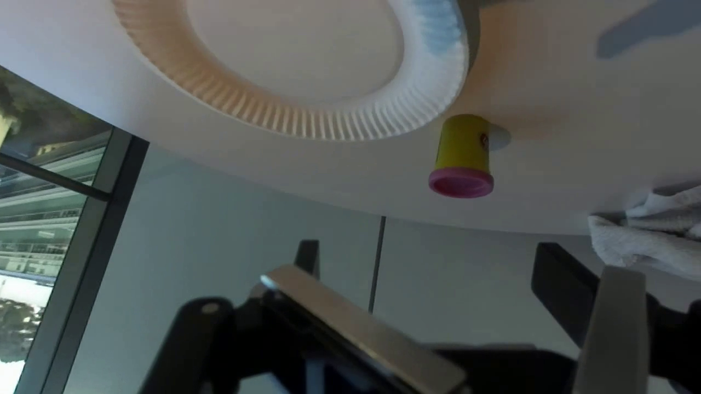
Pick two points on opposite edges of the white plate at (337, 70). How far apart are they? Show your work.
Real size ≈ 21.2 cm
Edge pixels: (157, 70), (467, 70)
Apparent size = 467 − 157 = 310 px
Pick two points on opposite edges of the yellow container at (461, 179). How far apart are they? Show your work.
Real size ≈ 6.7 cm
Edge pixels: (461, 115), (461, 197)
Apparent size = 197 − 115 = 82 px
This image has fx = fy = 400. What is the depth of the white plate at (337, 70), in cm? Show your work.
Depth = focal length × real size / apparent size = 400 × 21.2 / 310 = 27.4 cm
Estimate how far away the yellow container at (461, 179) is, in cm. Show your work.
Depth = focal length × real size / apparent size = 400 × 6.7 / 82 = 32.7 cm
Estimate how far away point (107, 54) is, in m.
0.322
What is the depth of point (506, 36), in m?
0.237
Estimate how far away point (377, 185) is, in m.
0.515
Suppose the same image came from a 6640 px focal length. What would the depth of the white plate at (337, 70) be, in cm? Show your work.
Depth = focal length × real size / apparent size = 6640 × 21.2 / 310 = 454.1 cm
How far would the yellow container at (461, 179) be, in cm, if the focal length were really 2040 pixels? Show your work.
Depth = focal length × real size / apparent size = 2040 × 6.7 / 82 = 166.7 cm
